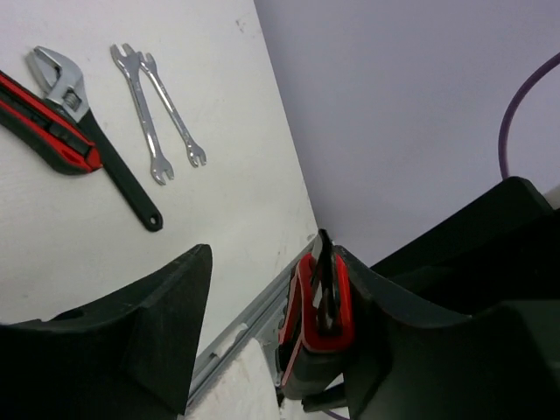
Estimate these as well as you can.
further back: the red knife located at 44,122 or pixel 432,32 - pixel 432,32
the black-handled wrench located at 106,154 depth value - 31.9 centimeters
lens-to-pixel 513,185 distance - 14.6 centimeters
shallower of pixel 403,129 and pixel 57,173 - pixel 57,173
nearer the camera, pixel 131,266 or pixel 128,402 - pixel 128,402
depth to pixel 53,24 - 30.2 centimeters
